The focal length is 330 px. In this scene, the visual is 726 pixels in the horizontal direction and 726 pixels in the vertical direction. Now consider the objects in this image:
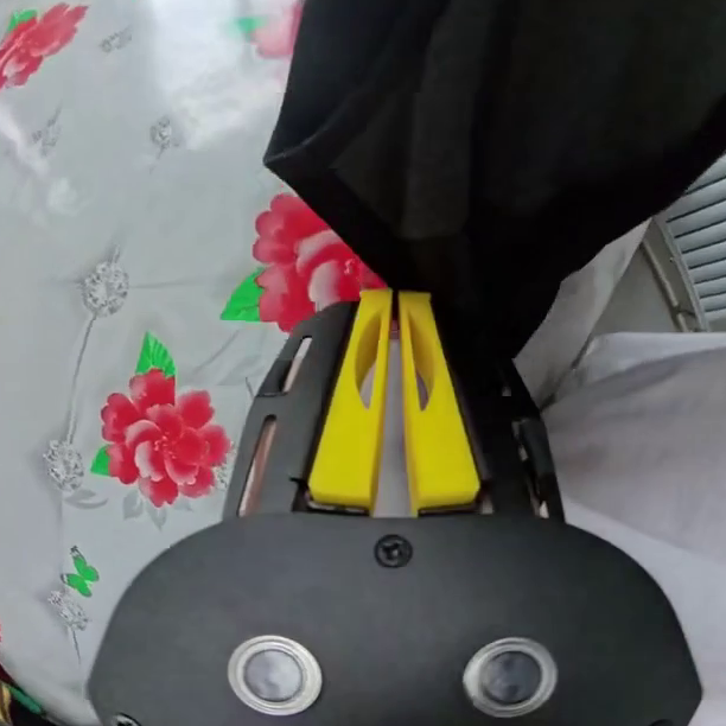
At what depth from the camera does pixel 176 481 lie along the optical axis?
0.179 metres

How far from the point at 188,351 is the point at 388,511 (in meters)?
0.154

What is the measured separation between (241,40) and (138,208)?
0.168 m

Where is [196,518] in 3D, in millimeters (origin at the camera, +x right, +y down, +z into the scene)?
(-100, 97, 180)

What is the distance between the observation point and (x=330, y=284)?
0.671 feet

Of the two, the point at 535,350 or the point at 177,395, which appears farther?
the point at 535,350

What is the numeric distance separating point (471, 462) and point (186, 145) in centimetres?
24.3

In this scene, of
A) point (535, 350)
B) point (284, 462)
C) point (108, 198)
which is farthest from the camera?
point (535, 350)

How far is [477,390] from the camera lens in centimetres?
8.4

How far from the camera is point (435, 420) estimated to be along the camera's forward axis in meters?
0.079

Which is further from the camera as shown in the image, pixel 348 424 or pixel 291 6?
pixel 291 6

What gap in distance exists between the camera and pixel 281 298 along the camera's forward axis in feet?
0.647

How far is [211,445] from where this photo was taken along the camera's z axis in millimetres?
185

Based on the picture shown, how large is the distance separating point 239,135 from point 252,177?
36 mm

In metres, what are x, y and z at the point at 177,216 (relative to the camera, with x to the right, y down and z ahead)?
(-0.120, -0.085, 0.179)

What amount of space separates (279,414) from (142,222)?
17.9cm

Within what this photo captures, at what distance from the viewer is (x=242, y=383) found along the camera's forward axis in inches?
7.51

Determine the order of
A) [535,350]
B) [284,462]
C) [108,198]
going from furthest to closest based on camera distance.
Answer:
1. [535,350]
2. [108,198]
3. [284,462]

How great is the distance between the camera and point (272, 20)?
184mm

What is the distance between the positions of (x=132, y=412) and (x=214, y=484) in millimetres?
63

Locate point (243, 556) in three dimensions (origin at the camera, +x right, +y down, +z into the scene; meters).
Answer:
(-0.021, 0.035, 0.054)

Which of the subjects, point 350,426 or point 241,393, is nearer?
point 350,426

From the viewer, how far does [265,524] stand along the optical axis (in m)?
0.058
